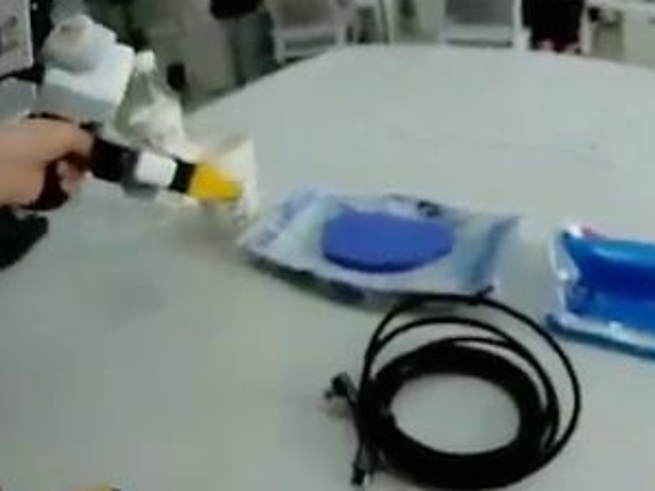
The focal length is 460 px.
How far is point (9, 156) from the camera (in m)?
0.224
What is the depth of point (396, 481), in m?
0.214
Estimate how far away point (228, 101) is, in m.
0.816
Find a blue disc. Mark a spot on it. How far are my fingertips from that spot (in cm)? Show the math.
Where the fingertips would meet: pixel (429, 483), depth ≈ 12.8 cm
Blue disc: pixel (378, 243), depth ≈ 35.1 cm
Forward = object depth - fingertip depth = 35.1 - 12.8 = 22.3 cm
Right of the fingertips ≈ -2.1 cm
Down from the fingertips ≈ -9.5 cm
Straight-line distance = √(forward² + right² + down²) = √(22.3² + (-2.1)² + (-9.5)²) = 24.3 cm
